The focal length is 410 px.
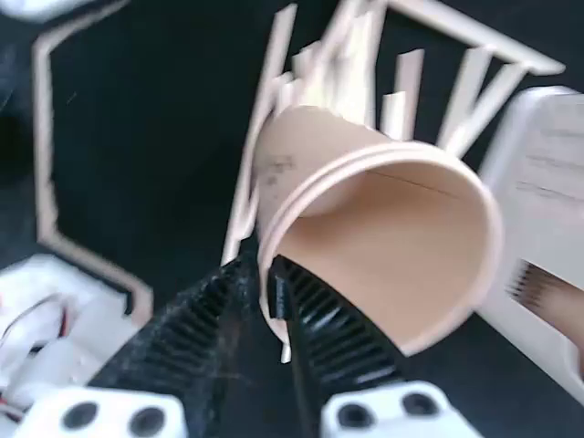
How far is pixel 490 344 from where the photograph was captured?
1.023 feet

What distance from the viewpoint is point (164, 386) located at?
85 millimetres

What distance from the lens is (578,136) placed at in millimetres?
206

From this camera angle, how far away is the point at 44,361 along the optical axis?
16.5 cm

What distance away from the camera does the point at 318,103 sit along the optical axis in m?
0.231

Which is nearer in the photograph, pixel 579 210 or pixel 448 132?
pixel 579 210

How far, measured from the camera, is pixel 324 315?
105 mm

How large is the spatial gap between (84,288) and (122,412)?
0.593 ft

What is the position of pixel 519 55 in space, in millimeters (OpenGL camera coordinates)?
(136, 92, -243)

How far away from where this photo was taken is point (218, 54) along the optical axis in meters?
0.216

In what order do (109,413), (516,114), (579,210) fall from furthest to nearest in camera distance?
1. (516,114)
2. (579,210)
3. (109,413)

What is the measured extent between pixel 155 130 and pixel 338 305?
6.20 inches

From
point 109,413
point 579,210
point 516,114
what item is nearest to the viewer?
point 109,413

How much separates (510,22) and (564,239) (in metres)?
0.126

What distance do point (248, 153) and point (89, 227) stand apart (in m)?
0.097

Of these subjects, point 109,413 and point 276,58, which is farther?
point 276,58

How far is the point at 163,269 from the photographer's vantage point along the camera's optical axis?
0.808 ft

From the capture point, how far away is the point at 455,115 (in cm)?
24.7

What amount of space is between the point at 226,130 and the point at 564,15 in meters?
0.207

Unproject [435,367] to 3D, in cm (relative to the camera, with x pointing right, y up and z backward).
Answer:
(11.0, -11.4, -30.9)

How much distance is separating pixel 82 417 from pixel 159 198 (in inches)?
6.63

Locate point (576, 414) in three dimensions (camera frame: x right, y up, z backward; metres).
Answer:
(0.249, -0.173, -0.352)
